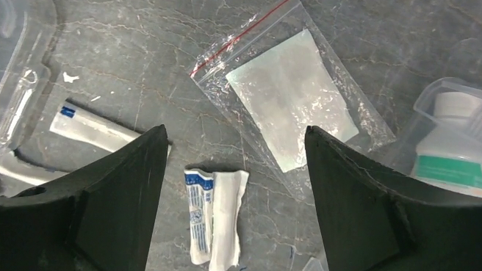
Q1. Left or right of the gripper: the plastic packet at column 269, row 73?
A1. Right.

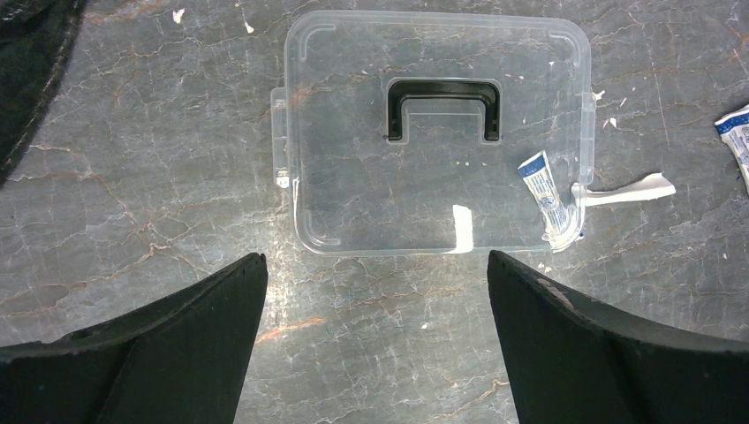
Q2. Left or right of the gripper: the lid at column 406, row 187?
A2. Right.

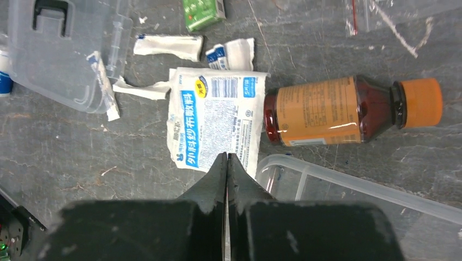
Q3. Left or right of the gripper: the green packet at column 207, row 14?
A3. Left.

